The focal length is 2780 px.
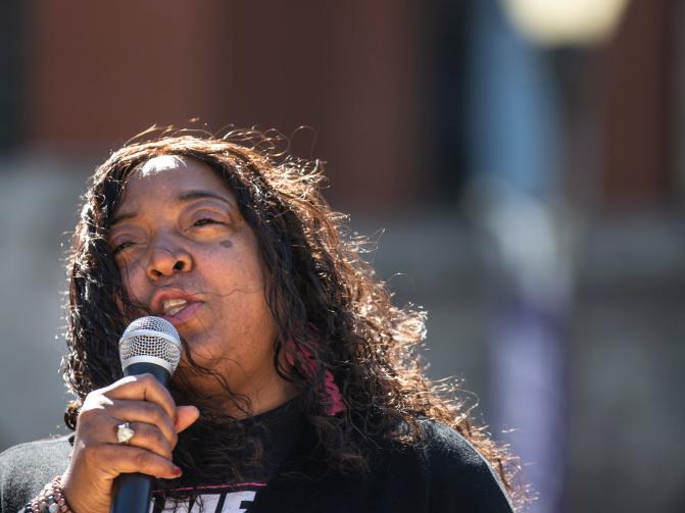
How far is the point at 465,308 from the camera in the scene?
2071cm

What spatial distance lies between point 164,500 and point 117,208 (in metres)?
0.67

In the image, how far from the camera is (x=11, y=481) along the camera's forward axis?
16.1ft

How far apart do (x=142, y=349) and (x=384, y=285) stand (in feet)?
5.21

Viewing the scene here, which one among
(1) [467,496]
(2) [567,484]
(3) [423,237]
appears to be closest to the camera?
(1) [467,496]

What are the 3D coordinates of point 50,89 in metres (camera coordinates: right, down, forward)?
(-2.13, -1.22, 20.31)

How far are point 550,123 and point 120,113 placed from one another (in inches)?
272

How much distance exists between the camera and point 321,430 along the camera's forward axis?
478cm

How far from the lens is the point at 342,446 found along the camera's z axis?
4706 millimetres

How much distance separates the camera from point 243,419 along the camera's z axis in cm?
483

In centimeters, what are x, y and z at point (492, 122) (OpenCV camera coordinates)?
(129, -115, 2385)

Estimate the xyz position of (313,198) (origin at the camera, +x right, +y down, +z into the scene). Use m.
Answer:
(-0.06, -0.12, 5.50)

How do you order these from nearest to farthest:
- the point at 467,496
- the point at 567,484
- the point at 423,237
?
the point at 467,496
the point at 567,484
the point at 423,237

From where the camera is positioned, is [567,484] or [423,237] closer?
[567,484]

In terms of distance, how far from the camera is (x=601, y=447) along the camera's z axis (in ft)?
68.3

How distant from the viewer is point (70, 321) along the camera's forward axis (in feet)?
16.9

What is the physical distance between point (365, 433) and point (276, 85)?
17.7 metres

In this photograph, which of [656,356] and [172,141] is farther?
[656,356]

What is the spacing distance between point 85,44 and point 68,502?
15.9 metres

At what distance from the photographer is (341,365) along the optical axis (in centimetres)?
516

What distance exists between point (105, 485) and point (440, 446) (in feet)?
2.67

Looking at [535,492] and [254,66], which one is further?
[254,66]

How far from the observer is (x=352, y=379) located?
5.11m
